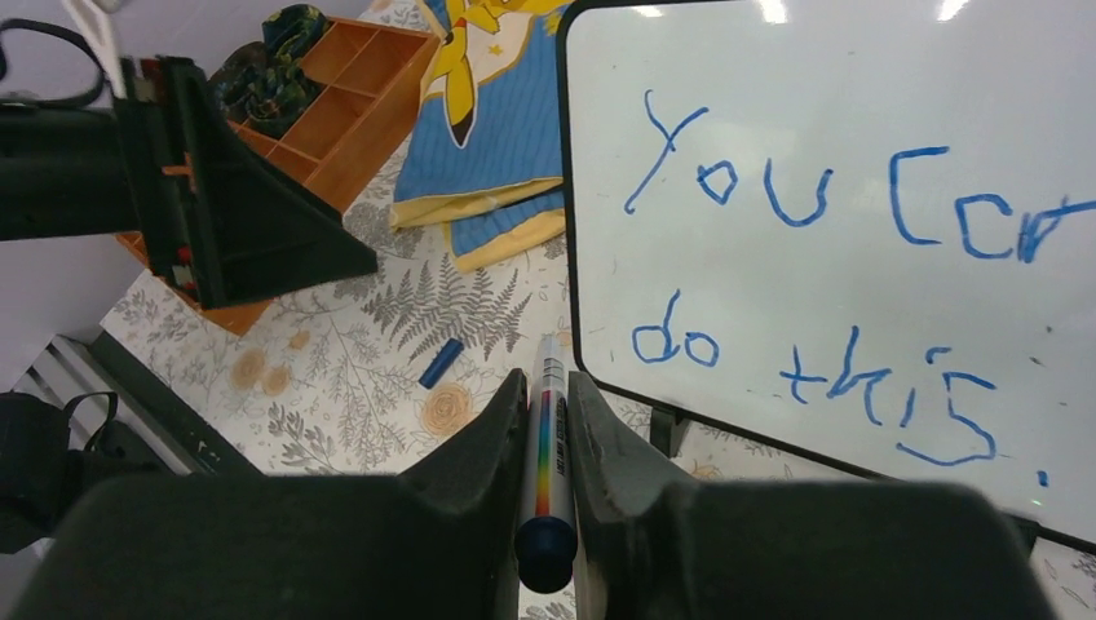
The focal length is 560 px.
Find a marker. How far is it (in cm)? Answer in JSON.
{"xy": [546, 539], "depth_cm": 8.6}
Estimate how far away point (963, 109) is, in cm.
18.5
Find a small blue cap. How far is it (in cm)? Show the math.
Position in the image: (446, 355)
Opposite edges: (424, 386), (458, 341)
Size in the image = √((458 − 424)² + (386 − 341)²) = 56 px
Actual size ≈ 4.1 cm
Distance = focal length × actual size ÷ size in the image = 560 × 4.1 ÷ 56 = 41.0 cm
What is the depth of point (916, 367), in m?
0.232
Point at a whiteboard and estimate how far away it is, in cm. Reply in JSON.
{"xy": [831, 149], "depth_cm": 21.3}
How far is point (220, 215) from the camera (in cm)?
24.4
